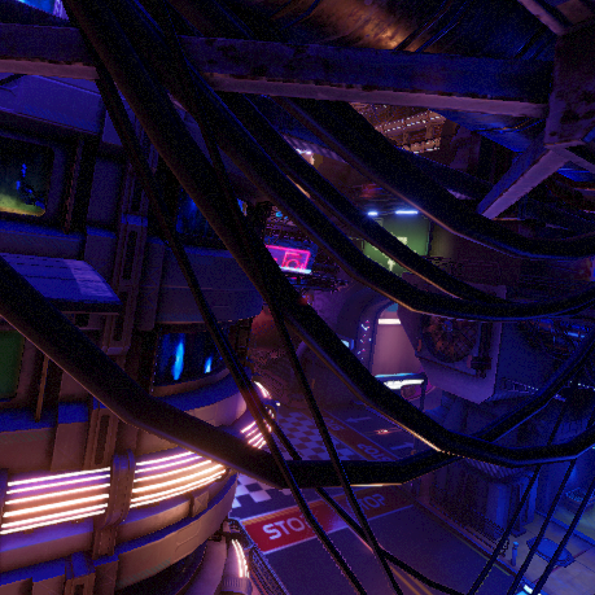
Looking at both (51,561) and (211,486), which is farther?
(211,486)

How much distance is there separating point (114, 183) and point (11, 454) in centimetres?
450

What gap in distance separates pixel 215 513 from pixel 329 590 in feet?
39.1

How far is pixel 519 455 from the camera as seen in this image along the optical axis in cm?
279

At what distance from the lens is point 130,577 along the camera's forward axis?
8.30m

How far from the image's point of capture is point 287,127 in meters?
2.61

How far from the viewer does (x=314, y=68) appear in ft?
4.28

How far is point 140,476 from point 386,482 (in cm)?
615

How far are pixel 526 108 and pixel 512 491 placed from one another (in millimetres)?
27035

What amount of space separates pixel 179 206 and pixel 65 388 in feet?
11.9

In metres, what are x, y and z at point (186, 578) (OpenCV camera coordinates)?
(-2.43, 6.25, 10.43)

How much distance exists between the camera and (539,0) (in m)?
1.00

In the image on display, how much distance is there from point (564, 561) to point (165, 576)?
21.1 meters

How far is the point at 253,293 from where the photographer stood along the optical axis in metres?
9.68

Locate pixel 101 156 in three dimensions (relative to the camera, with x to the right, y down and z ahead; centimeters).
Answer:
(-332, -247, 721)

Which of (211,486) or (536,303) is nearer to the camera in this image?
(536,303)

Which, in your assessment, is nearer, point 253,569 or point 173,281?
point 173,281

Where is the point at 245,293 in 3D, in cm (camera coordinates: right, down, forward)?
(-109, -15, 930)

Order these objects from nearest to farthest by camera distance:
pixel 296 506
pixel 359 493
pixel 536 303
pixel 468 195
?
1. pixel 536 303
2. pixel 468 195
3. pixel 296 506
4. pixel 359 493

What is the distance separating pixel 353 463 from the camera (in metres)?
2.43

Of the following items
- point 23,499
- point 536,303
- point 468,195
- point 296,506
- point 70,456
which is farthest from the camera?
point 296,506

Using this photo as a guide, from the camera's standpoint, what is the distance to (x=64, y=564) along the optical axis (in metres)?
7.76

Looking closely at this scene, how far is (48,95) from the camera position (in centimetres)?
635
